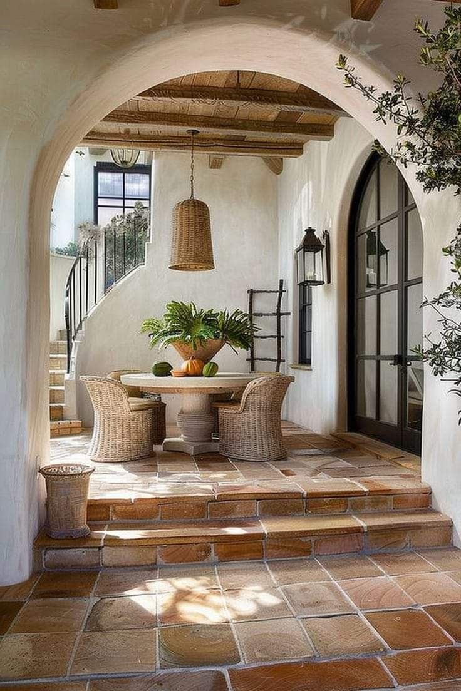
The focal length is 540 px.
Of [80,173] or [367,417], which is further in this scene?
[80,173]

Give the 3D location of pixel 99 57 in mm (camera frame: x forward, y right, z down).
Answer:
(2730, -658, -1444)

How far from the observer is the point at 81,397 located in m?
6.21

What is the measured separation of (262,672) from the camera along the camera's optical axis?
75.2 inches

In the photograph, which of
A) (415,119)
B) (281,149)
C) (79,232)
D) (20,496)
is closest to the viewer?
(415,119)

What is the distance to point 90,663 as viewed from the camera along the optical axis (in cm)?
197

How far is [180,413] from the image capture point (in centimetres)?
476

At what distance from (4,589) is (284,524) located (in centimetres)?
145

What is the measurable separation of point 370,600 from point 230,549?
0.76 meters

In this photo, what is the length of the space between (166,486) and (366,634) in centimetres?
155

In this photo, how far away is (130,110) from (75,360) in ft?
9.33

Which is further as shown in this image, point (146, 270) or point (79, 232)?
point (79, 232)

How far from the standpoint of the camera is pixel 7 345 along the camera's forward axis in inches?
104

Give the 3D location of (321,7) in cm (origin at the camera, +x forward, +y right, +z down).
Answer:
(286, 48, -178)

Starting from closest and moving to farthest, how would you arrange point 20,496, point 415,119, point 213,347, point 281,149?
point 415,119, point 20,496, point 213,347, point 281,149

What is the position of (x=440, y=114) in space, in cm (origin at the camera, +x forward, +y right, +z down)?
(217, 84, -92)

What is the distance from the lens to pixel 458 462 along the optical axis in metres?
2.99

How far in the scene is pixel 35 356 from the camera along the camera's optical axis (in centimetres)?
286

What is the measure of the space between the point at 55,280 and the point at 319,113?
5.28 meters

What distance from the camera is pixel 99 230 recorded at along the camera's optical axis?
28.9 ft

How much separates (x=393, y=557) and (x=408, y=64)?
267 centimetres

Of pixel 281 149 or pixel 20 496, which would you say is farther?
pixel 281 149

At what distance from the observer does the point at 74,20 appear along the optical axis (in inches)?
106
